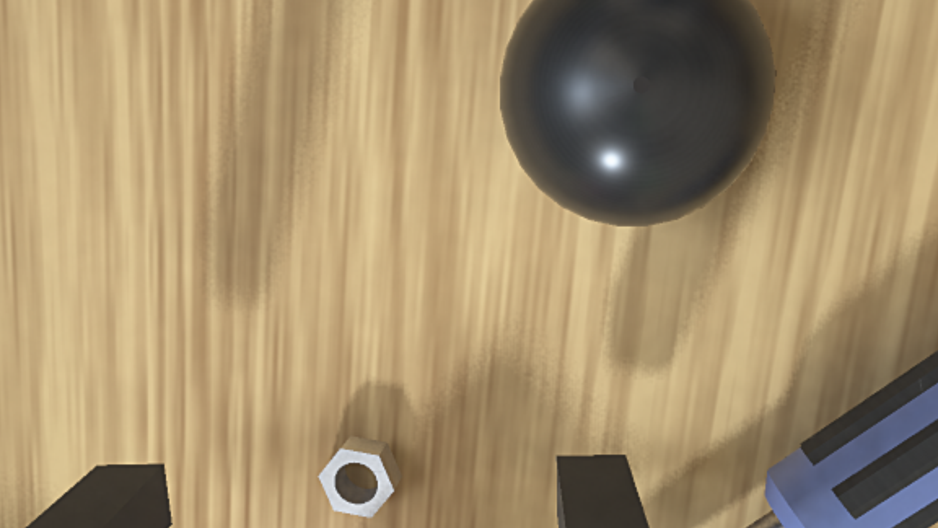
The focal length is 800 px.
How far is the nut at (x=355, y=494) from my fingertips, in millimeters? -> 17 millimeters
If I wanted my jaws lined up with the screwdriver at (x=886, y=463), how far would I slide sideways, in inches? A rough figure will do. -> right: 3 inches
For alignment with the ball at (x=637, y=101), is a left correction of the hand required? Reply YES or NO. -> NO
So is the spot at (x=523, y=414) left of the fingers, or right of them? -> right
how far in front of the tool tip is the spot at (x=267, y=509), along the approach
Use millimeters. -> 19 millimeters
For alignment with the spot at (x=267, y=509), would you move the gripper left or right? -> left
